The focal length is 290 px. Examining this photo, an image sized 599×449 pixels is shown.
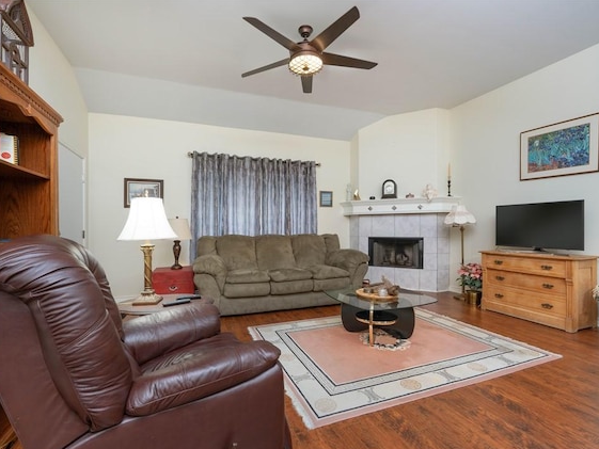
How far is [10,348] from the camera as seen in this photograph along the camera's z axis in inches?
30.1

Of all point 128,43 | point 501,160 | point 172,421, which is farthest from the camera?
point 501,160

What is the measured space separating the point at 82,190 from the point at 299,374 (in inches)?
138

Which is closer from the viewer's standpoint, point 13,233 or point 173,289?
point 13,233

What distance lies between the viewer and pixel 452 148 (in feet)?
15.6

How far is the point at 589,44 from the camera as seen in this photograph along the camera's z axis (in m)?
3.07

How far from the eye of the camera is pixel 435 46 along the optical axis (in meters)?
3.01

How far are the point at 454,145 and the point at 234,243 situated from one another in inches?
149

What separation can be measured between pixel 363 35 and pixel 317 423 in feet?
10.5

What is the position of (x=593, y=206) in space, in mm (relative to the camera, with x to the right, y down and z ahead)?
(3099, -192, 3134)

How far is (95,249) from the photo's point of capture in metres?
3.90

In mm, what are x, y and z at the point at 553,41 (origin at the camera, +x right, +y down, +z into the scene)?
(2578, -1867, 3003)

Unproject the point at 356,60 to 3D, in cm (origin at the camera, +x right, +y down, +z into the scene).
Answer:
(49, -144, 255)

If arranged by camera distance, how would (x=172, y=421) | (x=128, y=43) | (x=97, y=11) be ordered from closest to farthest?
1. (x=172, y=421)
2. (x=97, y=11)
3. (x=128, y=43)

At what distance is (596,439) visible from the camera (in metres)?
1.47

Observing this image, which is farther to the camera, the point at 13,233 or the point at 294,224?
the point at 294,224

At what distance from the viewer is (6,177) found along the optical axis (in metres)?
1.77

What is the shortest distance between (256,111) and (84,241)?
2962 millimetres

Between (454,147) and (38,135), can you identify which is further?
(454,147)

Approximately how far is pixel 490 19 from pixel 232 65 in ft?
8.47

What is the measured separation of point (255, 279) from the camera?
11.3ft

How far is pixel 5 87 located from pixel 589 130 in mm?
4842

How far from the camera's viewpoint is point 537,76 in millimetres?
3582
